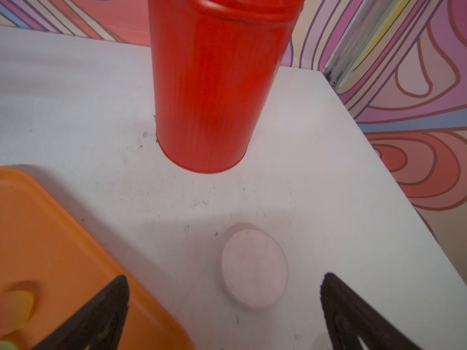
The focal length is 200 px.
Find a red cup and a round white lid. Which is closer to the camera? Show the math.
Red cup: pixel (214, 86), depth ≈ 13.3 cm
Round white lid: pixel (254, 265), depth ≈ 15.6 cm
Depths: 13.3 < 15.6
Answer: red cup
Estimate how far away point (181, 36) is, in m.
0.113
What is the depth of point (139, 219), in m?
0.170
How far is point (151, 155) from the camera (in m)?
0.208
